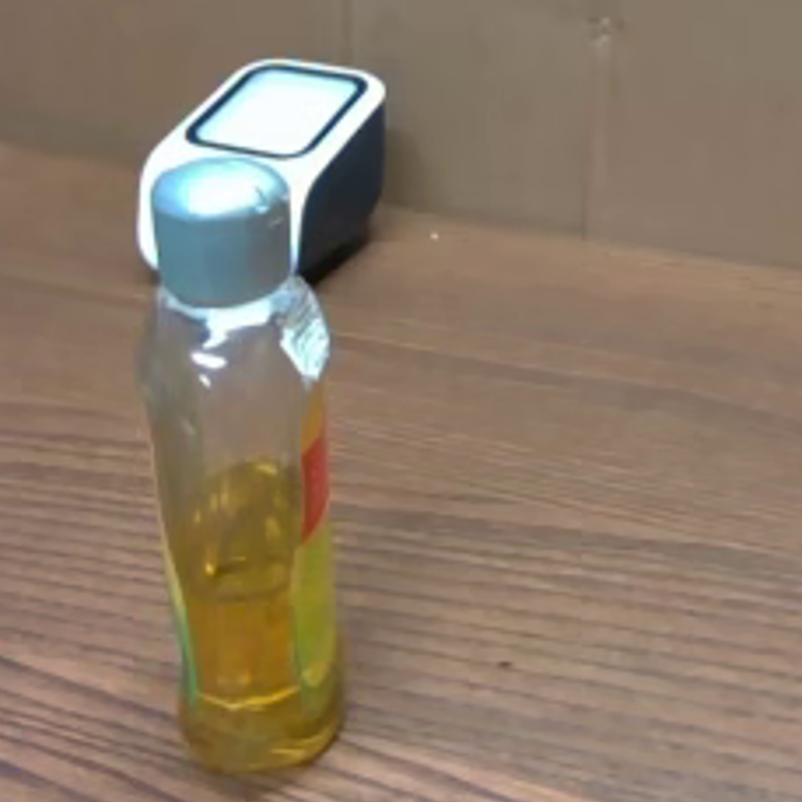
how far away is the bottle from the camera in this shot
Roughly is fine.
10 in

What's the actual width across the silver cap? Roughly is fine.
1 in

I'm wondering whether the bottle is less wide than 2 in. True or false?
true

